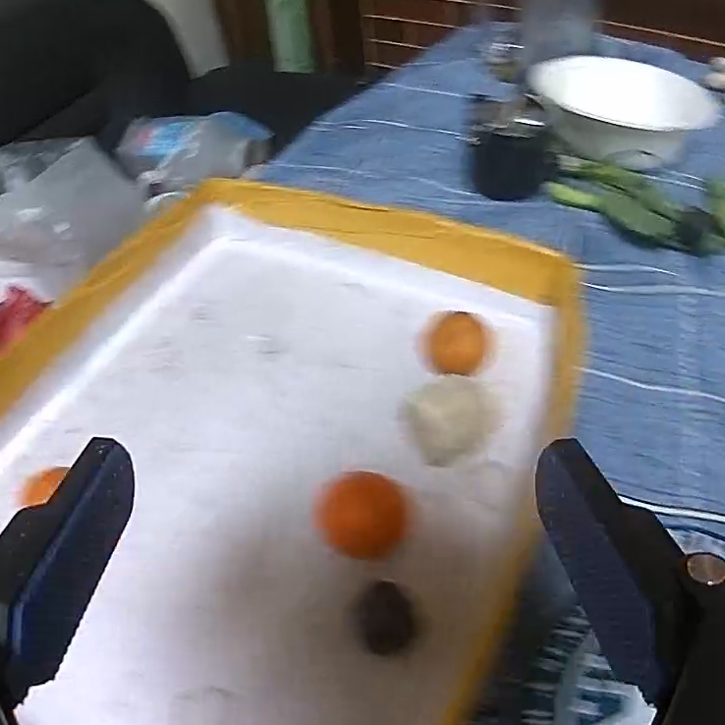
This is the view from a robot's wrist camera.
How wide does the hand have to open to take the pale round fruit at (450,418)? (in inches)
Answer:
1.3in
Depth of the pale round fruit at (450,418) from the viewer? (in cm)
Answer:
21.6cm
